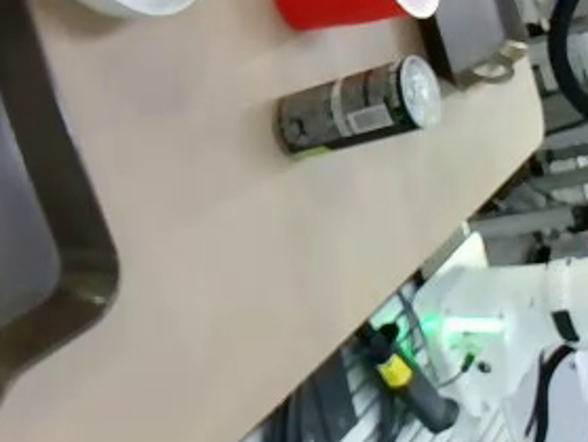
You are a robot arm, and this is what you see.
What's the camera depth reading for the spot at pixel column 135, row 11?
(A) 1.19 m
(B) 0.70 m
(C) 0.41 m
(C)
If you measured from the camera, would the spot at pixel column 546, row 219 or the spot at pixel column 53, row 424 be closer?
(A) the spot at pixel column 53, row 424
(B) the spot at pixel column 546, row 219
(A)
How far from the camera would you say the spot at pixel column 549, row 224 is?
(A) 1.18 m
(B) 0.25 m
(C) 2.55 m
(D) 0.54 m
(C)
